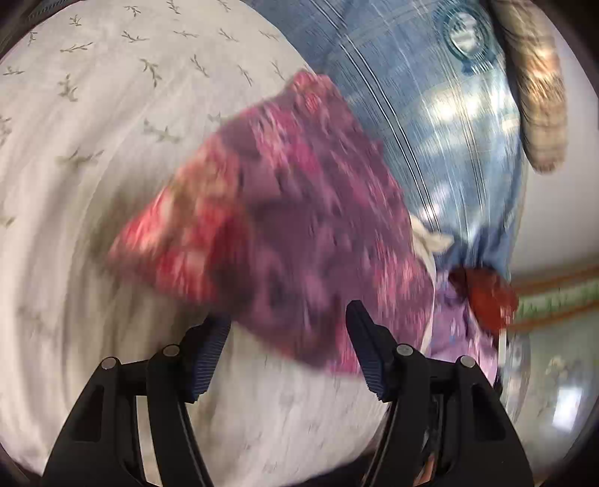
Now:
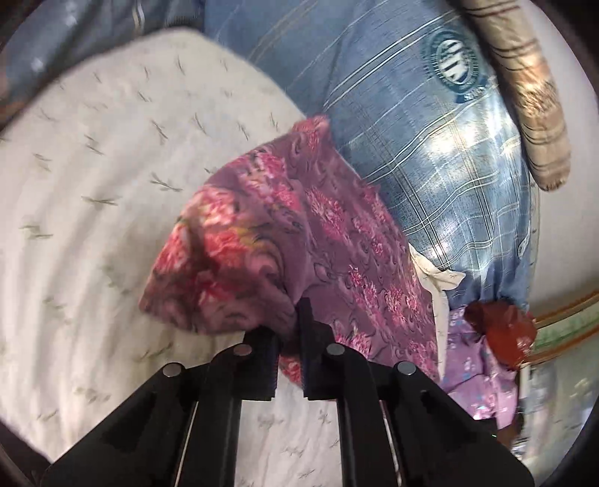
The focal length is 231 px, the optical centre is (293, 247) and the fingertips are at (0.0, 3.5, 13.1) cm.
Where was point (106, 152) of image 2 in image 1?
[85, 100]
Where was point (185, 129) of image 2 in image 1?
[182, 70]
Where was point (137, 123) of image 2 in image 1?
[125, 63]
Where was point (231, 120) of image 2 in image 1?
[233, 62]
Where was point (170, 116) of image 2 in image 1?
[164, 55]
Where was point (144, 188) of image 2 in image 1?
[135, 140]
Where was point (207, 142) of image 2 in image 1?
[208, 85]
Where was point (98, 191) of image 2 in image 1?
[76, 149]
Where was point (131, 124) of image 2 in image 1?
[117, 65]
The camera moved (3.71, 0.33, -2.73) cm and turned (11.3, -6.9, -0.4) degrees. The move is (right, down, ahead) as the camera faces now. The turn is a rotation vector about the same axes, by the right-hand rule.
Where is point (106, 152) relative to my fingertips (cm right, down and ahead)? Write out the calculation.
In image 1: (85, 100)
Lens distortion: too large to triangulate
Estimated depth ≈ 13.1 cm
Right of the camera ≈ -15.5 cm
Down from the camera ≈ -7.8 cm
Offset = (right, down, depth) - fingertips = (-15.5, -7.8, 13.1) - (0.0, 3.5, 13.1) = (-15.5, -11.3, 0.0) cm
Is that point where the fingertips would close? no
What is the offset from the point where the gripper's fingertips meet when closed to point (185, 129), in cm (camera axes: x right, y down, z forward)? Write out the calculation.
In image 1: (182, 70)
Lens distortion: too large to triangulate
Estimated depth ≈ 19.4 cm
Right of the camera ≈ -11.0 cm
Down from the camera ≈ -12.0 cm
Offset = (right, down, depth) - fingertips = (-11.0, -12.0, 19.4) - (0.0, 3.5, 13.1) = (-11.0, -15.5, 6.3) cm
Is that point where the fingertips would close? no
